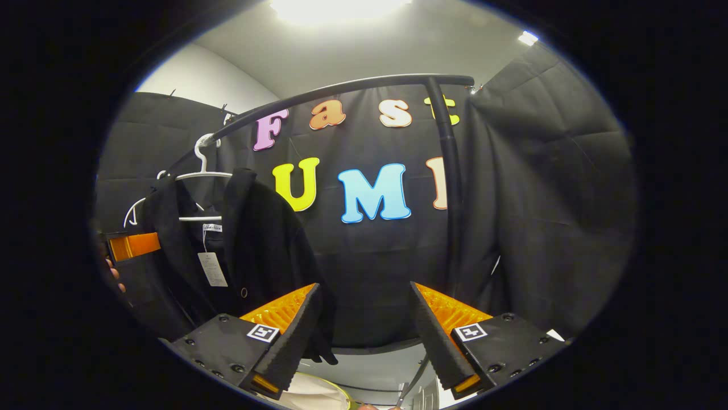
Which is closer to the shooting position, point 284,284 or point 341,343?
point 284,284

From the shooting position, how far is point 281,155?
101.1cm

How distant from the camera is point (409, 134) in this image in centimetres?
91.7

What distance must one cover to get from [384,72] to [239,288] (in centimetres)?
344.4

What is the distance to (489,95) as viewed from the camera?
68.2cm

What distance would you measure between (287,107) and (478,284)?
1243 millimetres

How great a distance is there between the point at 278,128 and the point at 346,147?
544 millimetres

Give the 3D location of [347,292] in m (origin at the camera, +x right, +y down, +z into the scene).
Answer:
(-0.094, 0.494, 0.860)

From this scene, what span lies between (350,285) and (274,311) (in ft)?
2.796

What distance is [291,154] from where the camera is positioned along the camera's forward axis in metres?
1.002

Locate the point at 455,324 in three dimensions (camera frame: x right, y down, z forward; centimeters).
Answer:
(5.0, 7.3, 7.3)

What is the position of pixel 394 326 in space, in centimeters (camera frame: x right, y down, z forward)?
(16.7, 77.9, 85.5)

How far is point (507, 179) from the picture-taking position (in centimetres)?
68.6

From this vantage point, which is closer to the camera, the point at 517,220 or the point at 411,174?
the point at 517,220

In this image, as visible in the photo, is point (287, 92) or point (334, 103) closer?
point (334, 103)

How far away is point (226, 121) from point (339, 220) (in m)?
1.493

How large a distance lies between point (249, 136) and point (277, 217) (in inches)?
47.05

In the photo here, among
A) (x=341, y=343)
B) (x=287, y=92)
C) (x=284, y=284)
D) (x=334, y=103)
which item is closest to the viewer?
(x=284, y=284)

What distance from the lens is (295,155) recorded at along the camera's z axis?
3.272ft

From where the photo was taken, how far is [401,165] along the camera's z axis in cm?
89.1

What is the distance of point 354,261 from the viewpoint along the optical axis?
87.2 centimetres

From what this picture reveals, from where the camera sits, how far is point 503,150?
70.2 centimetres

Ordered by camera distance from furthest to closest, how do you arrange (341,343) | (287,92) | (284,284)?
(287,92), (341,343), (284,284)
